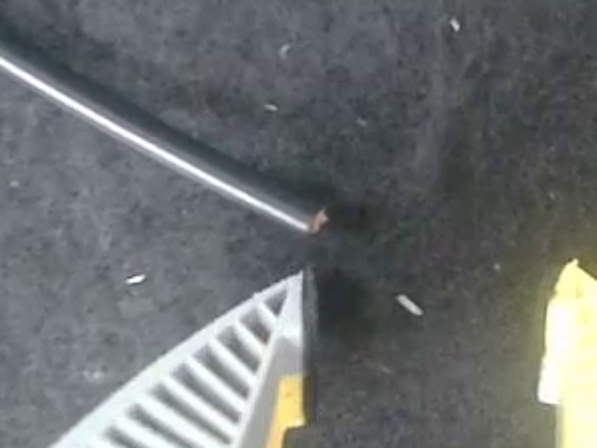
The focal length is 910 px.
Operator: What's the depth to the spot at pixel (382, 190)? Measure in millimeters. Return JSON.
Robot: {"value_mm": 119}
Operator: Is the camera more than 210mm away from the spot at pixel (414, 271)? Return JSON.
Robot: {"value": false}
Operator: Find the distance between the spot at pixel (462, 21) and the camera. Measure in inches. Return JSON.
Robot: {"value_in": 4}
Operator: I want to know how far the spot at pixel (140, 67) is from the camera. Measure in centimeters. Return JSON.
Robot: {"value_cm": 12}
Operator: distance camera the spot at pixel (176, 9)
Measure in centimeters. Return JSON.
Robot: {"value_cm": 11}
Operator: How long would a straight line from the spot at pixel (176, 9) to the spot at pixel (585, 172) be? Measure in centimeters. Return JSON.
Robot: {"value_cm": 6}
